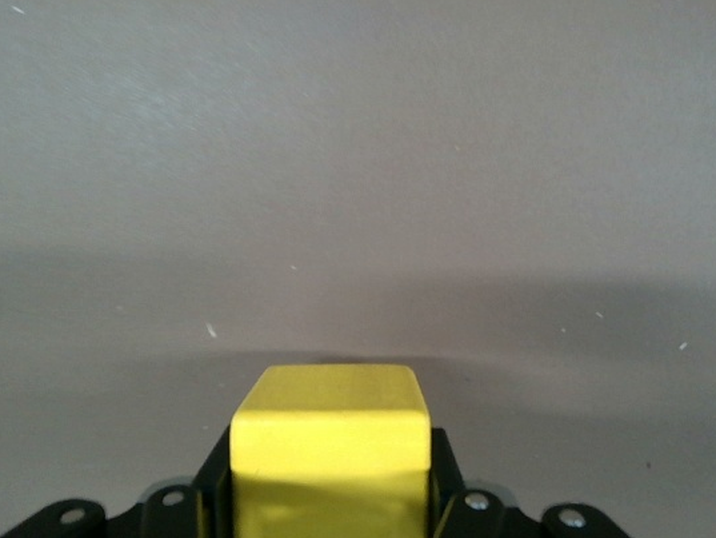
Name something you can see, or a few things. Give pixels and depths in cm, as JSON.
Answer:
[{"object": "block", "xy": [331, 426], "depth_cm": 13.0}]

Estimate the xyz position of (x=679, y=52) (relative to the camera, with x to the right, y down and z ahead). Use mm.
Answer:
(119, -80, 185)

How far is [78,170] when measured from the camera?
206mm

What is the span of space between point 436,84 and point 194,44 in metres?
0.09

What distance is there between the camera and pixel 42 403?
223 mm

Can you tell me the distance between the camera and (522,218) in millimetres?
198

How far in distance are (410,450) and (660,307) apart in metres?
0.13

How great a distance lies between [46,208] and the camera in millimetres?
209

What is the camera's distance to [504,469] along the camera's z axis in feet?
0.70

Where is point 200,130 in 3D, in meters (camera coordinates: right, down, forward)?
(-0.061, -0.054, 0.201)

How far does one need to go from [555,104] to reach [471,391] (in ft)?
0.38

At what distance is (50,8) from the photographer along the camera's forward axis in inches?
7.78

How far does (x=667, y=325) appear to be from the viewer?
0.658ft

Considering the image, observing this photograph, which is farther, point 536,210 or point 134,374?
point 134,374

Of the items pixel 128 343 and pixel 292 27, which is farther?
pixel 128 343

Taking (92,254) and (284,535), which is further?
(92,254)

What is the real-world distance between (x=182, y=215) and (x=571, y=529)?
6.70 inches

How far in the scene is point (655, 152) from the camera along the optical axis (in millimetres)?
191
